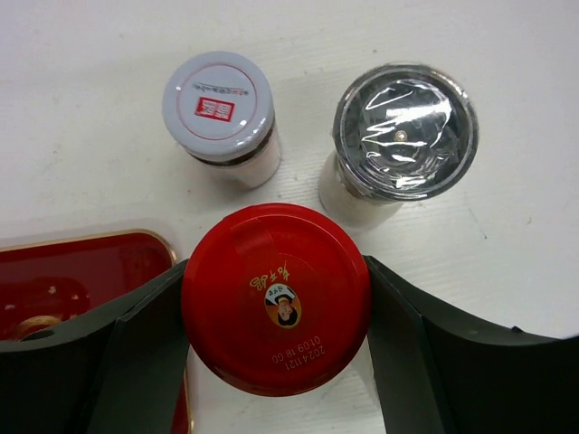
From where the picture was taken, the pale-capped bottle located at (221, 117) is about 193mm away.
The distance between the camera and the silver-topped bottle located at (403, 127) comes out to 152mm.
In this image, the depth of the spot at (3, 314) is roughly 274mm.
